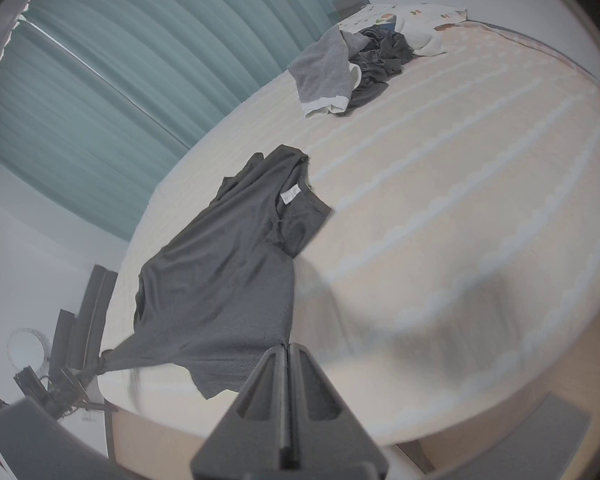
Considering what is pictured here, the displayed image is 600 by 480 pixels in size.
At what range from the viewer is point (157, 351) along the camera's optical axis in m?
0.26

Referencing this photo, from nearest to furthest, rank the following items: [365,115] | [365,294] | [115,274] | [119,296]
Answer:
[365,294], [365,115], [119,296], [115,274]

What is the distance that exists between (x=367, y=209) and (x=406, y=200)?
0.149 ft

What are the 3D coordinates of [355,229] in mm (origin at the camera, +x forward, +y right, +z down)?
(212, 63, -12)

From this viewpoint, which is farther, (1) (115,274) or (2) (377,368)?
(1) (115,274)

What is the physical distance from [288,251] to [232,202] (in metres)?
0.18

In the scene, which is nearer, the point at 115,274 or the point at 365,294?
the point at 365,294

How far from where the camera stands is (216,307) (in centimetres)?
25.4

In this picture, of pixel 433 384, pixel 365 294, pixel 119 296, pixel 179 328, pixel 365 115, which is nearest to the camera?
pixel 433 384

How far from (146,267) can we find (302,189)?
53.8 cm

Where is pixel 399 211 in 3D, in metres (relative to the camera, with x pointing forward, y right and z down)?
(0.194, 0.108, -0.031)

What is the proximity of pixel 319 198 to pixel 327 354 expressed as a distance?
0.634 feet

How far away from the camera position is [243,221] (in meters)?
0.31

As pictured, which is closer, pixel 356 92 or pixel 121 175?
pixel 356 92

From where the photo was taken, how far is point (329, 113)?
0.37 metres

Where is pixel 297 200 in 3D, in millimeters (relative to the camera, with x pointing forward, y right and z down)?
(269, -3, -57)

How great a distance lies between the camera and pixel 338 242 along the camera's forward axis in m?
0.21

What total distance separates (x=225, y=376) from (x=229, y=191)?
339 mm

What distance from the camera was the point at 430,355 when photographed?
0.392 feet

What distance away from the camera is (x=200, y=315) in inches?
10.35

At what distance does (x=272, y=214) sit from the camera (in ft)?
0.90

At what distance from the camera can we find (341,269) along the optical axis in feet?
0.65

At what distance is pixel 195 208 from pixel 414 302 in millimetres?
544
